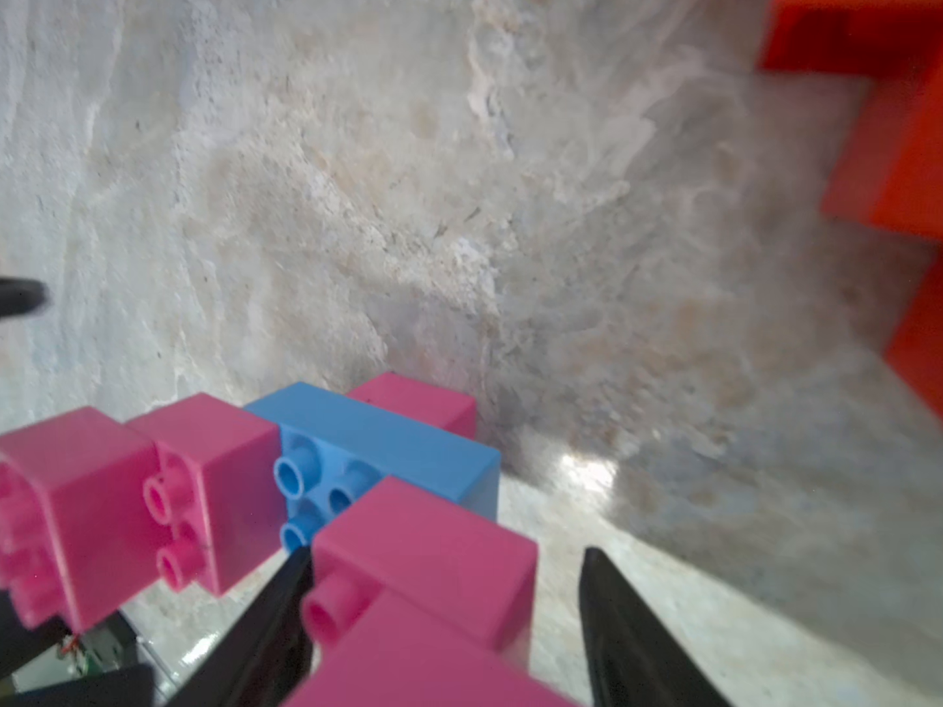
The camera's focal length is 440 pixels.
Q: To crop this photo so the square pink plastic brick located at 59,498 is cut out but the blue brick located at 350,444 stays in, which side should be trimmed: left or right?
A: left
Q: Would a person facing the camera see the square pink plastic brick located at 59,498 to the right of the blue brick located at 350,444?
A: yes
